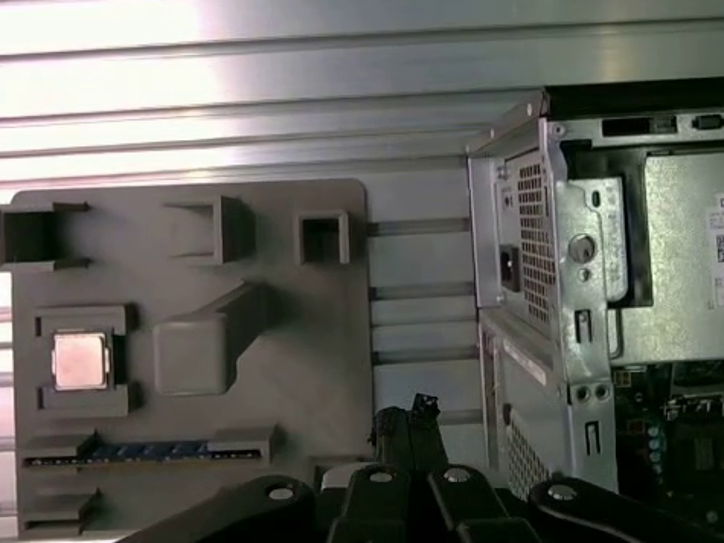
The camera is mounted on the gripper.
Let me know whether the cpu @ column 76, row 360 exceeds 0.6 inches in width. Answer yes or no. yes
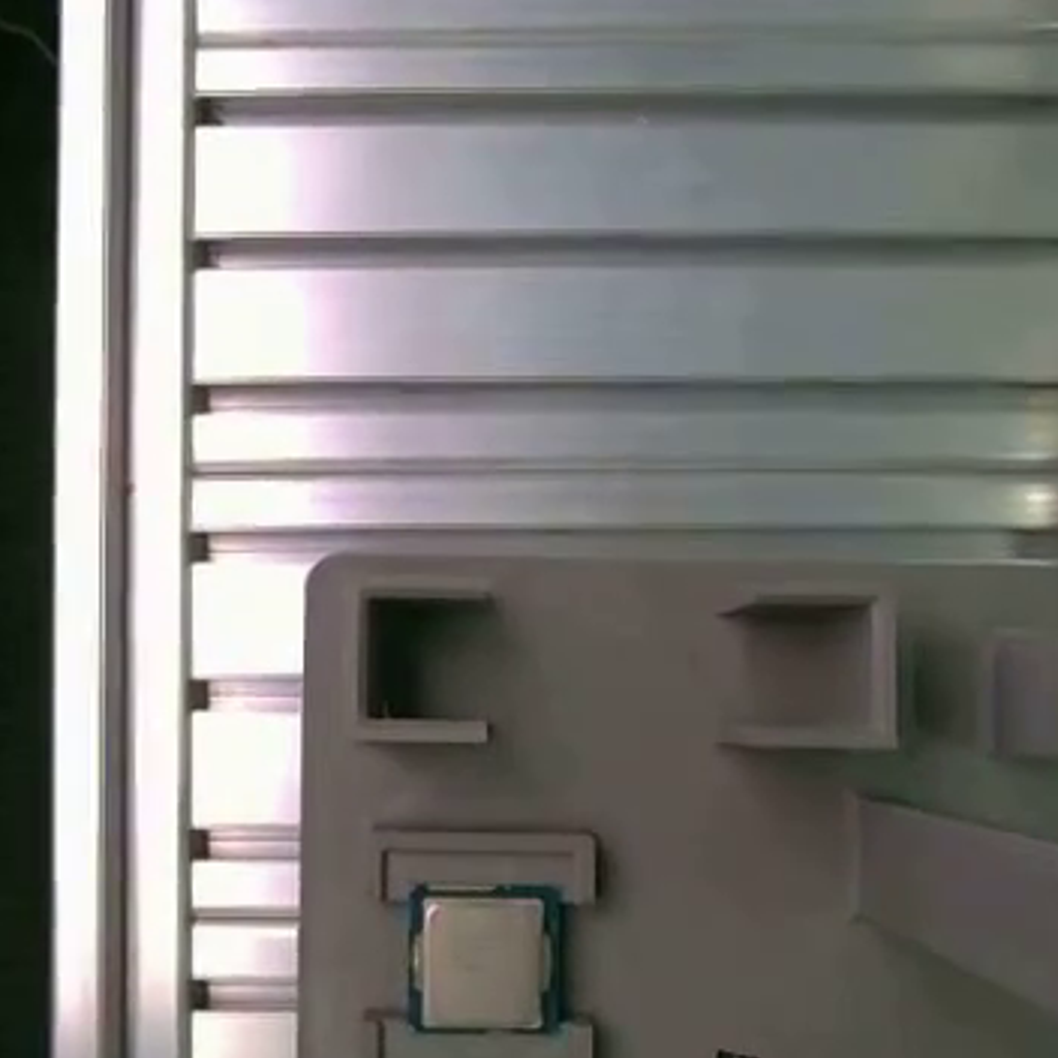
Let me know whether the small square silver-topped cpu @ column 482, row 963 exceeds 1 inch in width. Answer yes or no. yes
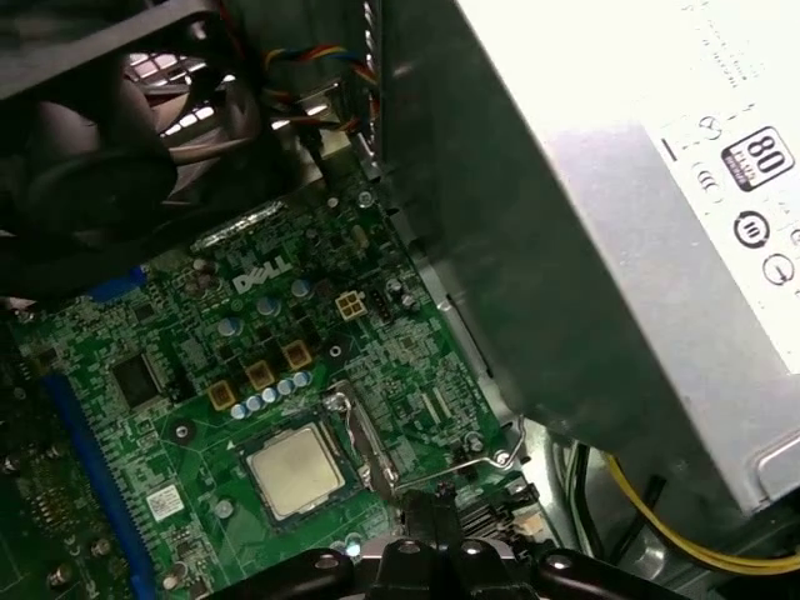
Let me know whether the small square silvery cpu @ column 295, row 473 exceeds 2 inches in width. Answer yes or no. no
